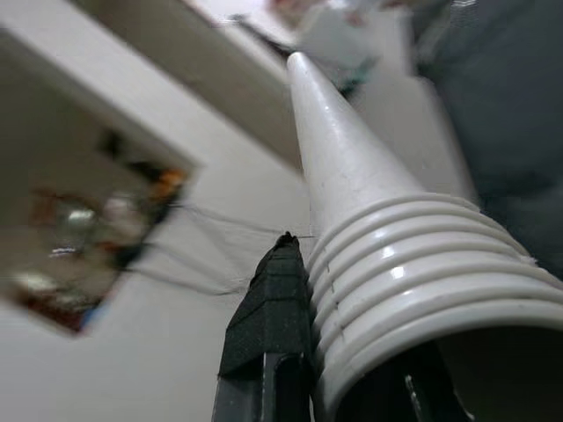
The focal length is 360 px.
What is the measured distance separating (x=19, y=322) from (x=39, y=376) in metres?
0.142

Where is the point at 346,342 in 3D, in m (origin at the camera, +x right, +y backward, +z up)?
(0.012, -0.067, -0.026)

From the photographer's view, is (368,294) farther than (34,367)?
No

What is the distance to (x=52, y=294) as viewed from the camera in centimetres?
94.4

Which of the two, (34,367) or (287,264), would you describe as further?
(34,367)

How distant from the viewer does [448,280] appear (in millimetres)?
77

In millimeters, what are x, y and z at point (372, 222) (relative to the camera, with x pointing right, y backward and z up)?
(18, -70, -3)

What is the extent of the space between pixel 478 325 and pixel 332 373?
3.2cm

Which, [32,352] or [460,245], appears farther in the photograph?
[32,352]

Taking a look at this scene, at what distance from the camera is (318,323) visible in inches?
2.67

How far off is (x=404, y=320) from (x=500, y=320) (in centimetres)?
2.1

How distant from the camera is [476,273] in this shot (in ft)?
0.262

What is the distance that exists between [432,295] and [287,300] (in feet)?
0.100

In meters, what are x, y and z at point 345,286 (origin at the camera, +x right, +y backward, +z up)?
(0.012, -0.068, -0.015)

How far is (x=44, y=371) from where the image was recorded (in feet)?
2.785

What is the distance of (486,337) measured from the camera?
0.293 ft

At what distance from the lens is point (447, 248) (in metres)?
0.079

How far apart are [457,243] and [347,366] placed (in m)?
0.038

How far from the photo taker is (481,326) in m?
0.072

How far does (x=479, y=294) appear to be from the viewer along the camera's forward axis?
75 millimetres

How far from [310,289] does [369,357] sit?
0.017m
